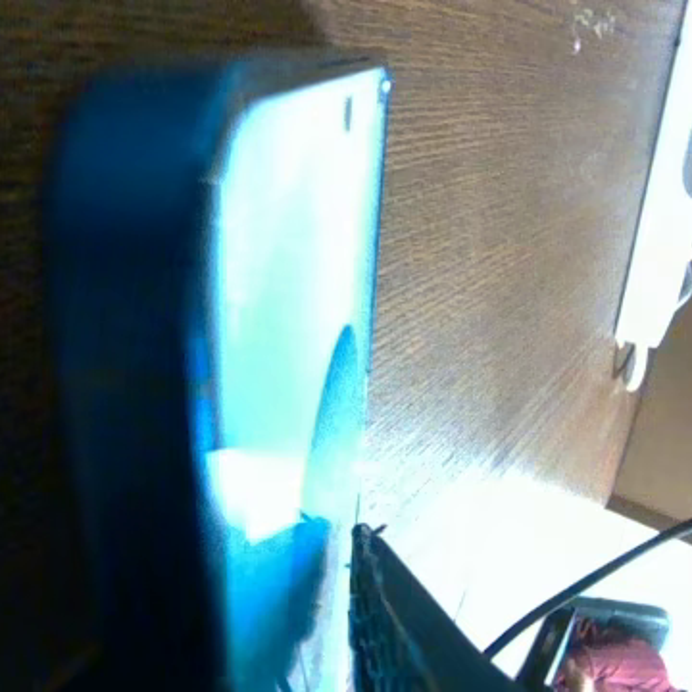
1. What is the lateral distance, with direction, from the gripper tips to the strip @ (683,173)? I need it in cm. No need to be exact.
Approximately 21 cm right.
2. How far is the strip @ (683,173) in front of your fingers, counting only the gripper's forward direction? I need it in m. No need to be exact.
Still 0.26 m.
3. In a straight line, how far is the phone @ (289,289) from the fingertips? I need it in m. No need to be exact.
It measures 0.05 m.
